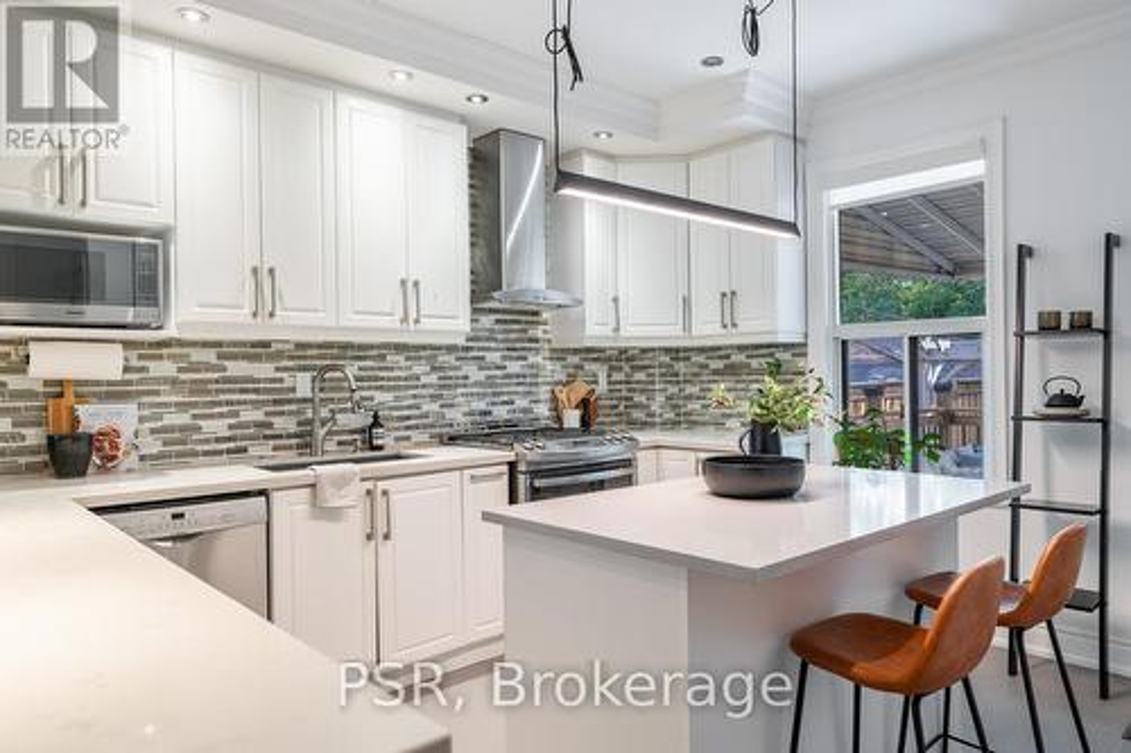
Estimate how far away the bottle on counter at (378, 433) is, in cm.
372.8
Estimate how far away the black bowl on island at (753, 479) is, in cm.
231.8
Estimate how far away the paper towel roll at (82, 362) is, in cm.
283.0
